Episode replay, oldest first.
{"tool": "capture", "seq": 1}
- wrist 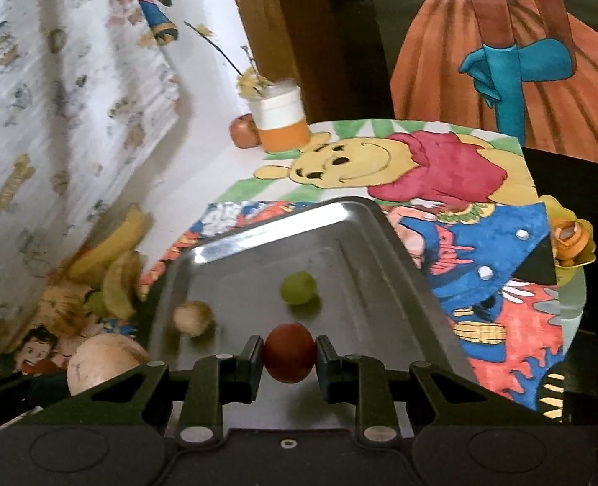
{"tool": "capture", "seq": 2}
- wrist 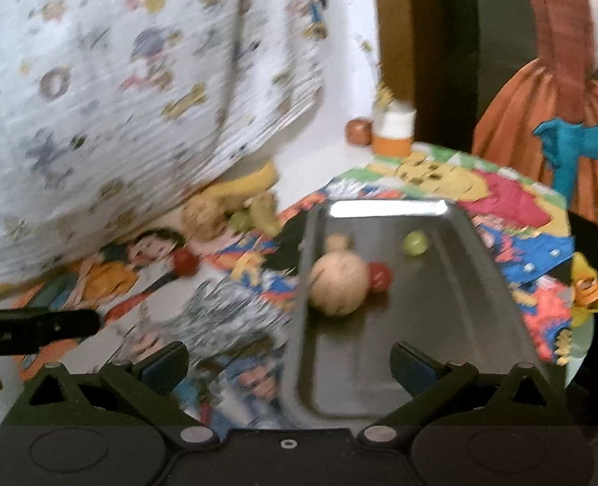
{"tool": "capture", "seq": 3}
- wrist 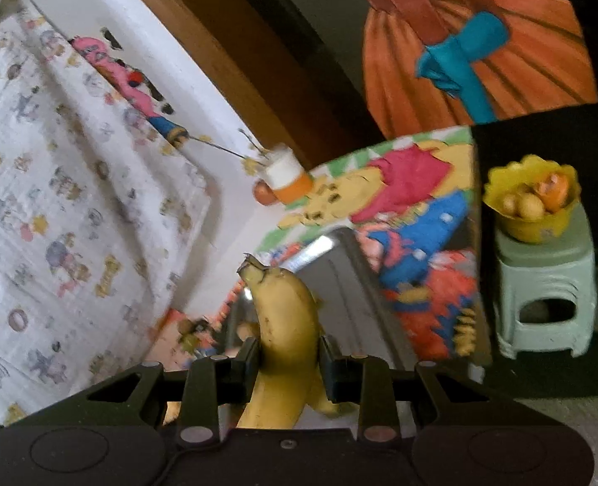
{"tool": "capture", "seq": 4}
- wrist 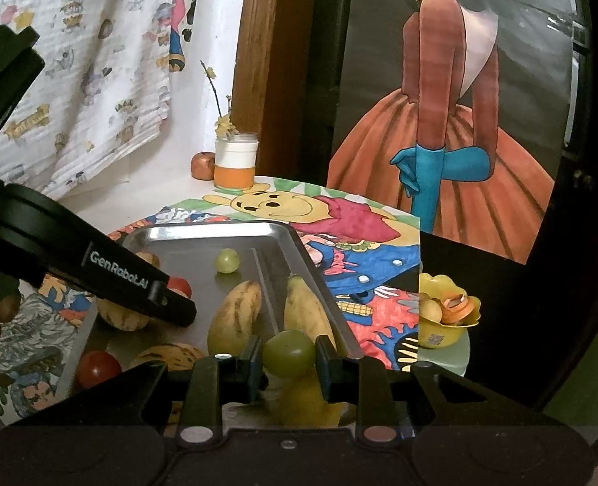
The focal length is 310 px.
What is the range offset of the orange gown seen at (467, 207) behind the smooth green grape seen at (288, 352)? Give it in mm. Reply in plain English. Around 587mm, I think.
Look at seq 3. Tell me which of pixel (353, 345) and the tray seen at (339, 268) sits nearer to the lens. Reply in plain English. That's pixel (353, 345).
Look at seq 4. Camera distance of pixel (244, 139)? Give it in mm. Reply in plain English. Pixel (244, 139) sits about 548mm away.
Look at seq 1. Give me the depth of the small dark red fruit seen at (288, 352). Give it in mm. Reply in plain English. Depth: 124mm.
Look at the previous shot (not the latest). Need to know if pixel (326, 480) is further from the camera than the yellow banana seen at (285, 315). no
